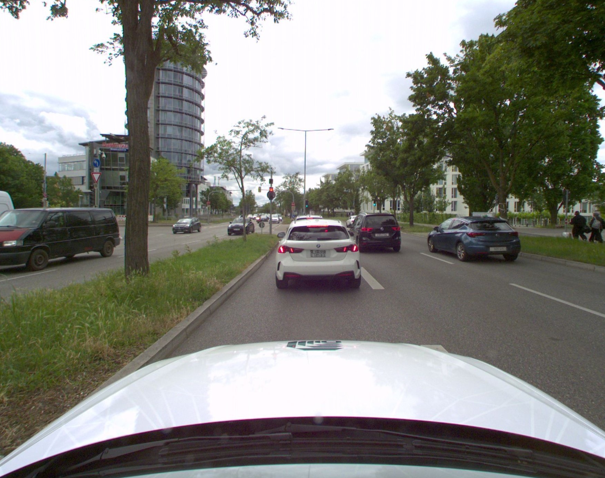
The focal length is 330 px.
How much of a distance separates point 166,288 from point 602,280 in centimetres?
938

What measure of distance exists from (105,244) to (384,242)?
35.6 ft

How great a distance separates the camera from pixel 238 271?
8.35 metres

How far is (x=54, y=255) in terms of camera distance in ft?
35.3

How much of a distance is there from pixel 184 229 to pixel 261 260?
22.9m

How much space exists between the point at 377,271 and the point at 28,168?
2488 inches

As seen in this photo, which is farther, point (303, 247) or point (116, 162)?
point (116, 162)

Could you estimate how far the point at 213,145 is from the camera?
1569cm

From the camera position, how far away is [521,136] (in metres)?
18.0

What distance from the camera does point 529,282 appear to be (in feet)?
24.2

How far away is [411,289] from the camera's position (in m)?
6.87

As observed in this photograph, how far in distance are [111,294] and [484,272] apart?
8.24 metres

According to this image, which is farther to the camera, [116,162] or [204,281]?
[116,162]

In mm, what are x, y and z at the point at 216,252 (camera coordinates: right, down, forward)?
(-2883, 432, 11374)

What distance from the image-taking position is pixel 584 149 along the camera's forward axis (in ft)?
88.6

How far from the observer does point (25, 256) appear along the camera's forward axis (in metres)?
10.1

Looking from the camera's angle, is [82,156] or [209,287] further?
[82,156]

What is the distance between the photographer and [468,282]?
7.42 meters

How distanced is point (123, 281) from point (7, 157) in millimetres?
61303

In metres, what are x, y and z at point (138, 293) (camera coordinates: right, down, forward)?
(-2.58, 0.83, 5.39)

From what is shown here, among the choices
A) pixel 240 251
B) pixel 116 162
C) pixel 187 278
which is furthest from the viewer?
pixel 116 162

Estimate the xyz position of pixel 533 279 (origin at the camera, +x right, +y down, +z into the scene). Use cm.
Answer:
(535, 90, 768)

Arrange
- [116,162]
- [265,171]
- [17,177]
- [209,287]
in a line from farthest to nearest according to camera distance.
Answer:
[116,162] > [17,177] > [265,171] > [209,287]
